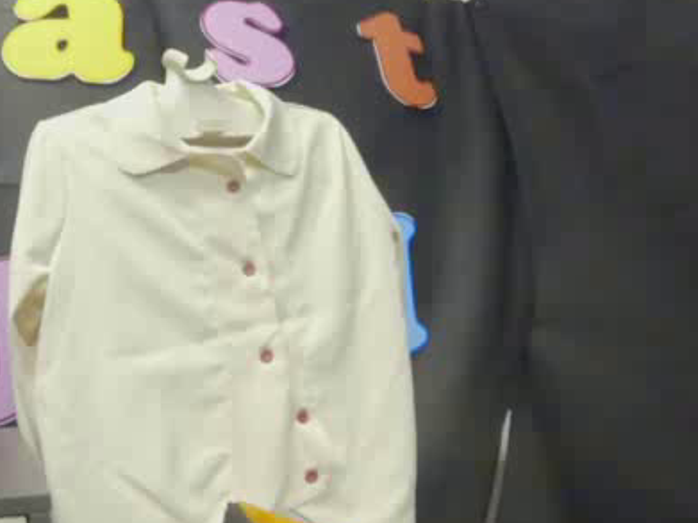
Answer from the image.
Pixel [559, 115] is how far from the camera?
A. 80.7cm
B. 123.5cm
B. 123.5cm
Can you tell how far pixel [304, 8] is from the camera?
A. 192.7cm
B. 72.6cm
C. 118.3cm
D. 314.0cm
C. 118.3cm
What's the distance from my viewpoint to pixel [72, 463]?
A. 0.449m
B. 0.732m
A. 0.449m
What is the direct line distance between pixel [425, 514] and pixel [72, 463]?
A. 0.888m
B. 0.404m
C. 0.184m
A. 0.888m
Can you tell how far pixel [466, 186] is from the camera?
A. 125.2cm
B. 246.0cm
A. 125.2cm
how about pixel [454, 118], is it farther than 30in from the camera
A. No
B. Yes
B. Yes
